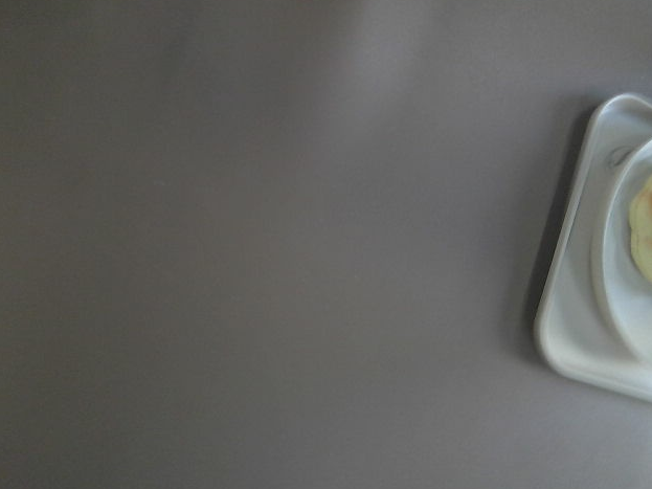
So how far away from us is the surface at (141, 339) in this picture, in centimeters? 26.9 centimeters
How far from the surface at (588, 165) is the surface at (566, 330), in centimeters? 12.6 centimeters
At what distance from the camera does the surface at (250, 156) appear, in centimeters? 28.3 centimeters
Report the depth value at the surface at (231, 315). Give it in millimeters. 285 millimeters
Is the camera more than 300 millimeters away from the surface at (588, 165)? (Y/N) Y
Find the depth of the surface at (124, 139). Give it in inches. 10.3 inches
